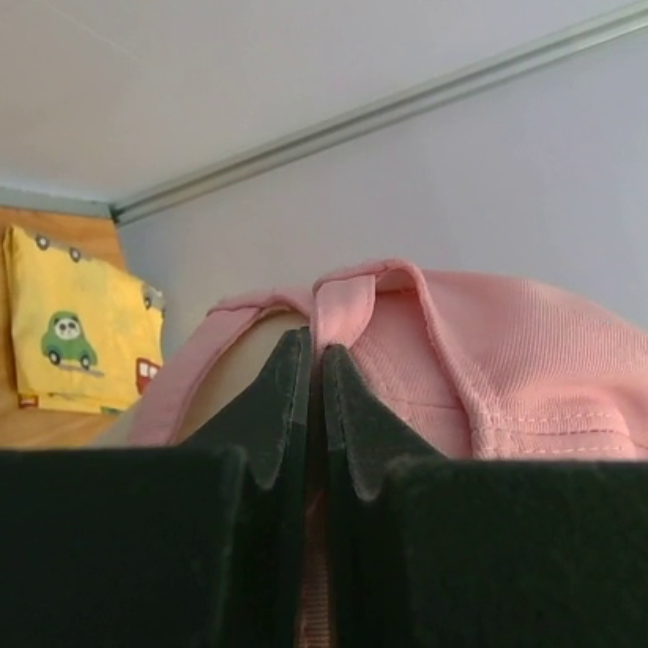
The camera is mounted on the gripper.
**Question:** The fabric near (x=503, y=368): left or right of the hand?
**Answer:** Right.

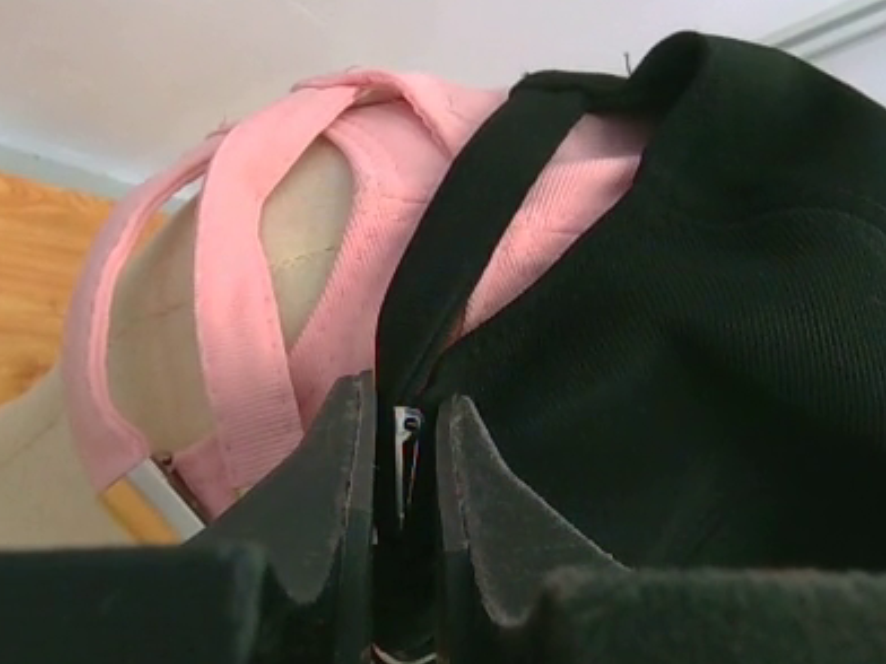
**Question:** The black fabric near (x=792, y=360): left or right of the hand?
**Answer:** Right.

